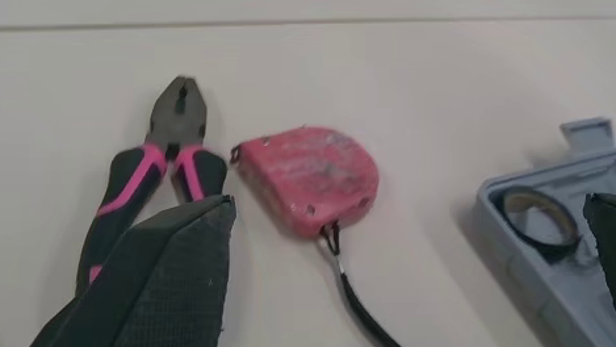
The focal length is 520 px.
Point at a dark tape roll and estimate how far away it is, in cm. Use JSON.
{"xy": [518, 197], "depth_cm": 26.7}
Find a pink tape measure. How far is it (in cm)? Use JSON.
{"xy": [314, 176], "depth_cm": 24.0}
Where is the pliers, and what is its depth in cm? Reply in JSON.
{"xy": [179, 112], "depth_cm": 25.1}
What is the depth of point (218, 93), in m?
0.29
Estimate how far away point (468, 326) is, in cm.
22.0
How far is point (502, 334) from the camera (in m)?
0.22
